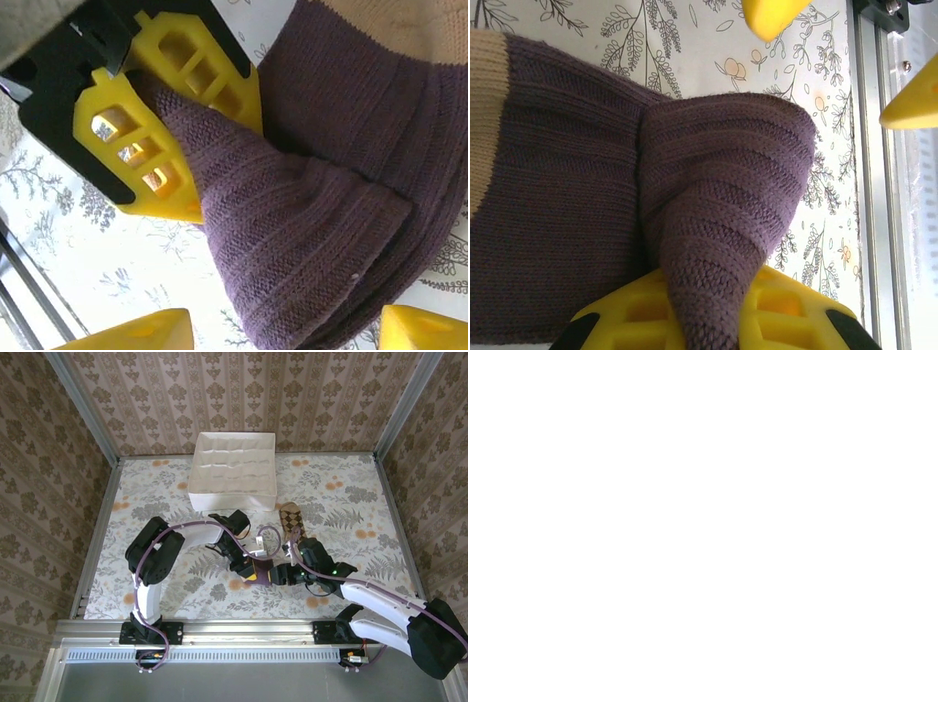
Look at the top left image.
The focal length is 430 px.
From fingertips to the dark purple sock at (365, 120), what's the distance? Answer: 6.9 cm
